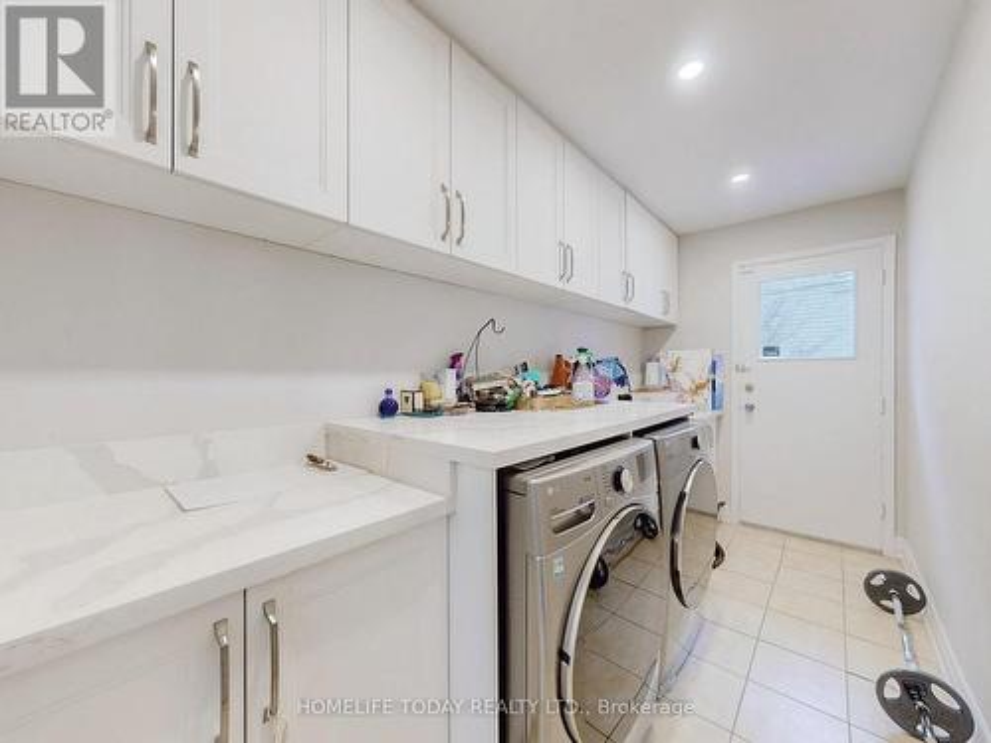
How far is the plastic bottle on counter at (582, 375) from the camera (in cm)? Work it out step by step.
Endpoints: (583, 349), (583, 402)
Real size ≈ 28.7 cm
Size in the image = 402 - 349 = 53 px
Focal length ≈ 410 px
Distance = focal length × real size / size in the image = 410 × 28.7 / 53 = 222.0 cm
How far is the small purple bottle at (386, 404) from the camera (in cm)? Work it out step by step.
Endpoints: (388, 387), (388, 418)
Real size ≈ 11.4 cm
Size in the image = 418 - 387 = 31 px
Distance = focal length × real size / size in the image = 410 × 11.4 / 31 = 150.8 cm
